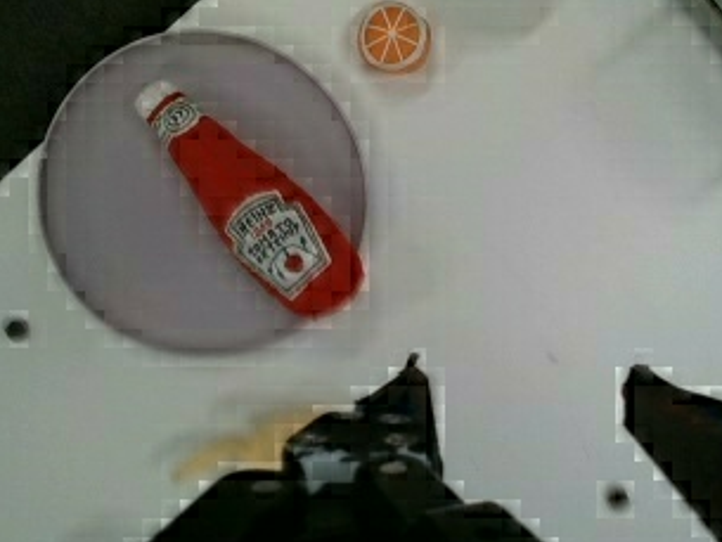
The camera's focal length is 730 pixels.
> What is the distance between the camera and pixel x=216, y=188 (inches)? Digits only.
20.4
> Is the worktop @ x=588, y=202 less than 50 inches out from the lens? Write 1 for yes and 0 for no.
1
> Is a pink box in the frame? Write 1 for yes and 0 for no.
0
